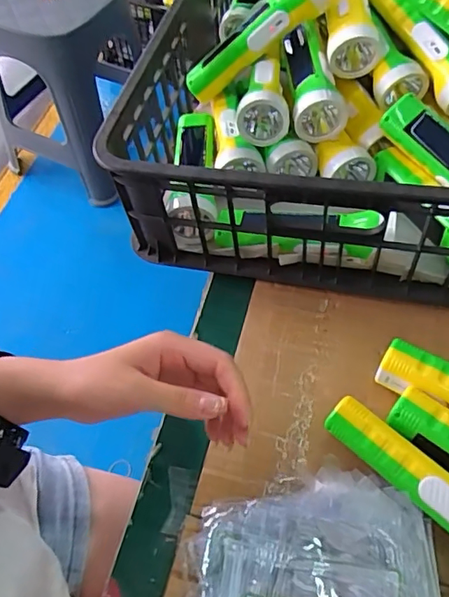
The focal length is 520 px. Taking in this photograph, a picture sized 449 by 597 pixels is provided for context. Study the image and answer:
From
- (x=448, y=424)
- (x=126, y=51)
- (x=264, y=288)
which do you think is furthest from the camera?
(x=126, y=51)

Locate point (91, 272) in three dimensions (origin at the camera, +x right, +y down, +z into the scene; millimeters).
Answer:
(-392, -76, 1525)

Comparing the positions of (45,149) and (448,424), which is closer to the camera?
(448,424)

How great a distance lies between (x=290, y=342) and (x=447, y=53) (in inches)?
12.81

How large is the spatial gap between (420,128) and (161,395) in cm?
35.5

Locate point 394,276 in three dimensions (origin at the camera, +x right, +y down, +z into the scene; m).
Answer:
(0.157, -0.021, 0.477)

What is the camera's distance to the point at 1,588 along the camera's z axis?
1.318ft

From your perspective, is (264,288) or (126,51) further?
(126,51)

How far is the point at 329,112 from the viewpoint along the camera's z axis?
1.706 ft

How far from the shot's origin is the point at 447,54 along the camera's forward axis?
0.510 meters

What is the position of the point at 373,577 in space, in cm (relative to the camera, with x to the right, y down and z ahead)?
(9.7, 18.2, 33.4)

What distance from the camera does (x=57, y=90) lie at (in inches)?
51.68

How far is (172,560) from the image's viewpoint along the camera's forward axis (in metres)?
0.380

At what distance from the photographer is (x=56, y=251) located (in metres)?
1.540

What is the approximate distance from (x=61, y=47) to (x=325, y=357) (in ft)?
3.781

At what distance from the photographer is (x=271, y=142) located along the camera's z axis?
1.760 ft

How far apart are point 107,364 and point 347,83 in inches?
16.14

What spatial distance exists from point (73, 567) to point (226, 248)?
33.8cm

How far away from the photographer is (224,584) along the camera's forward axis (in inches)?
14.08

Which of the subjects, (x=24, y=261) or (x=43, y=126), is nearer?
(x=24, y=261)

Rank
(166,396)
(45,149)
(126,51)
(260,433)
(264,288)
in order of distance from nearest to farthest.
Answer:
(166,396) → (260,433) → (264,288) → (45,149) → (126,51)

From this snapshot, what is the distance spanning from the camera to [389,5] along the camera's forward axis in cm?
54.3

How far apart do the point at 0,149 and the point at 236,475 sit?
1462mm
